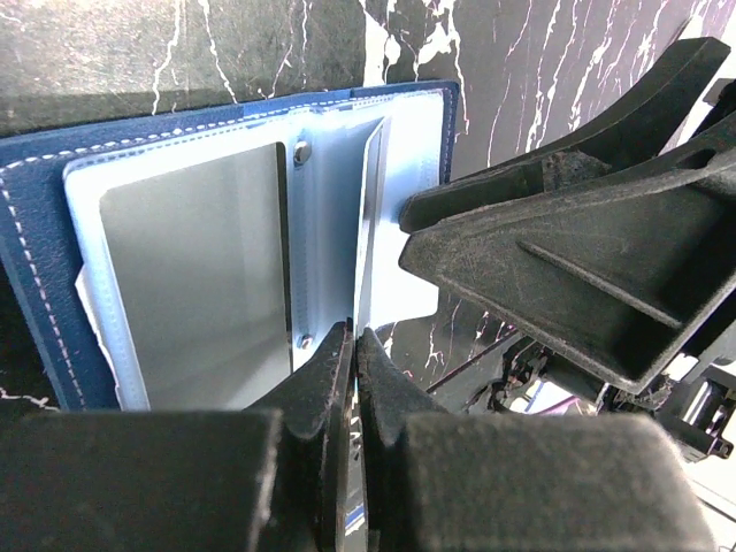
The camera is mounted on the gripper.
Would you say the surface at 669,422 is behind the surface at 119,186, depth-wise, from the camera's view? yes
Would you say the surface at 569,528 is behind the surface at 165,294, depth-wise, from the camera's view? no
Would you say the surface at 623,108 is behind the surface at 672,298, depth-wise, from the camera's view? yes
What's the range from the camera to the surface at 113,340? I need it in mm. I'd estimate 108 millimeters.
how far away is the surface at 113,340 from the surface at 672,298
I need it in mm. I get 150 millimeters.
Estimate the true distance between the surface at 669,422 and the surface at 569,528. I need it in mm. It comes to 402 millimeters.
